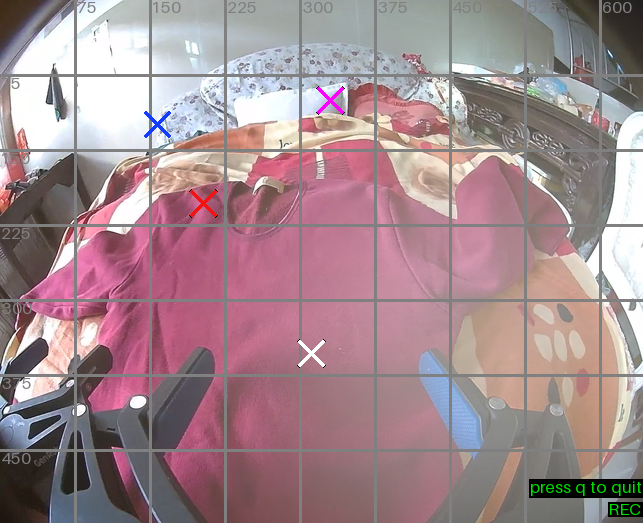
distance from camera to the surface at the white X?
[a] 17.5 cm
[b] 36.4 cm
[a] 17.5 cm
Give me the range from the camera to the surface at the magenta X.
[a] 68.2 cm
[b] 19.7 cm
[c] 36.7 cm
[a] 68.2 cm
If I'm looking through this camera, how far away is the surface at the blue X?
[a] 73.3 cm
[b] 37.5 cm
[a] 73.3 cm
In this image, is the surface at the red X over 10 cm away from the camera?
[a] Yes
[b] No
[a] Yes
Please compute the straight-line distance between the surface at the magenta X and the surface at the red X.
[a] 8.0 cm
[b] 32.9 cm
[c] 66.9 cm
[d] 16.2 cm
[c] 66.9 cm
